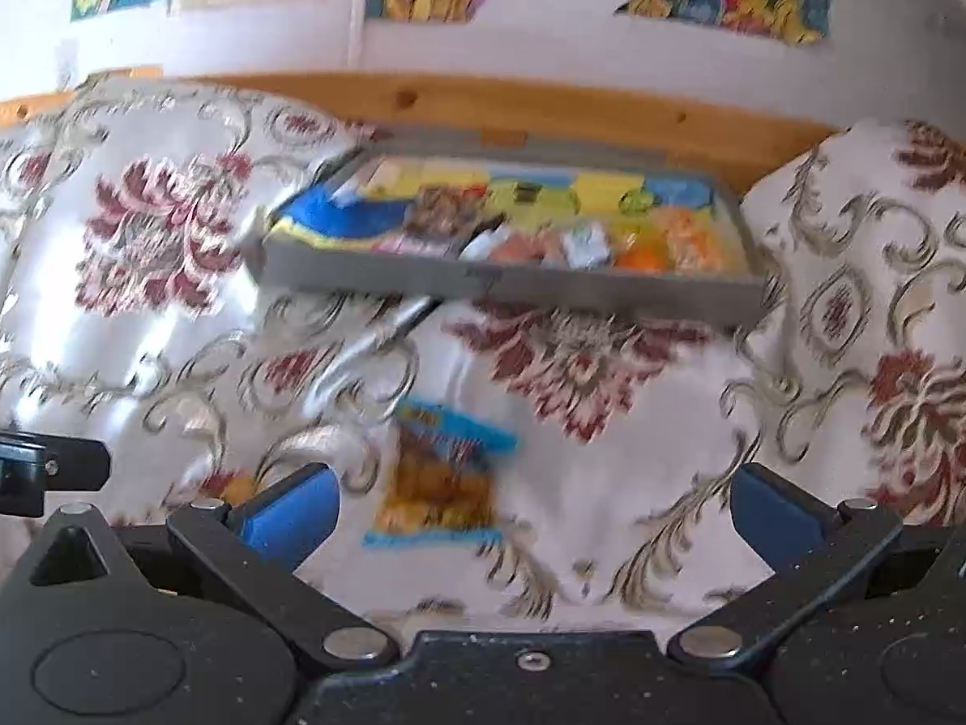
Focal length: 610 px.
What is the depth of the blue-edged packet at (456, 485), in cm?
32.8
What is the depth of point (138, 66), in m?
0.633
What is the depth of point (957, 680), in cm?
4.1
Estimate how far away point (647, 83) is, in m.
0.617
